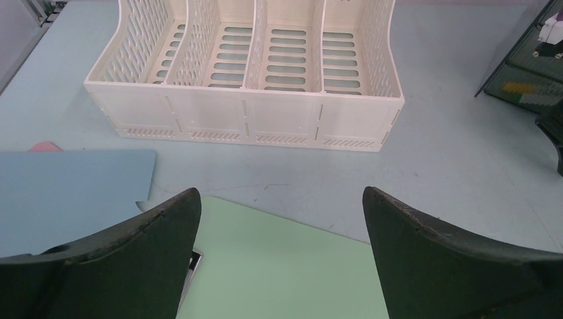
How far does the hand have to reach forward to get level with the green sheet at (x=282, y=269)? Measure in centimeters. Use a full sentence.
Along the tool axis, the green sheet at (x=282, y=269) sits beyond the tool tip by 1.3 centimeters.

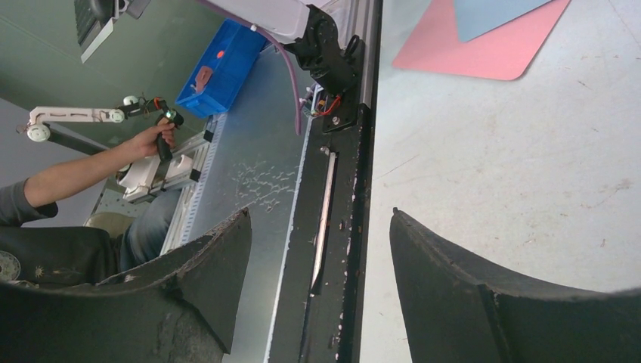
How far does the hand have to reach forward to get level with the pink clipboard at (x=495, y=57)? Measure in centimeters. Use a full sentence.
Along the tool axis, the pink clipboard at (x=495, y=57) sits beyond the tool tip by 31.4 centimeters.

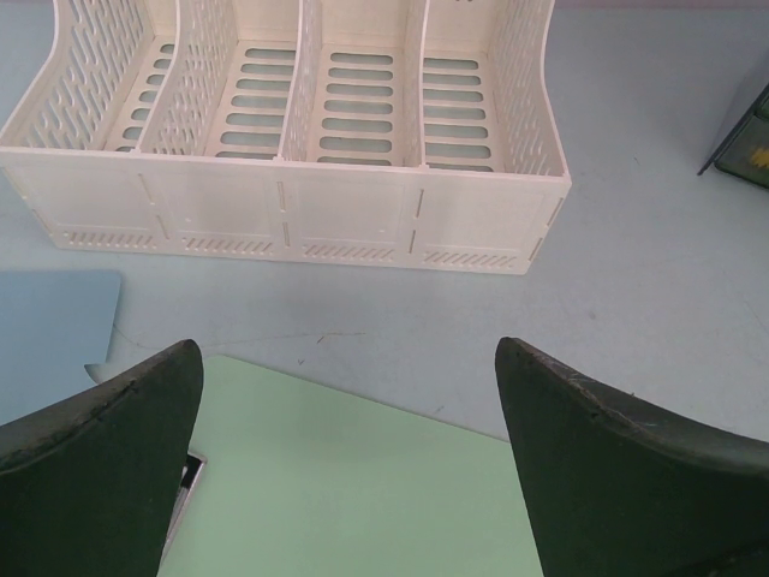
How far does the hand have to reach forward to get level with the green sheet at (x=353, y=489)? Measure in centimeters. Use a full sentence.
Along the tool axis, the green sheet at (x=353, y=489) sits beyond the tool tip by 1.2 centimeters.

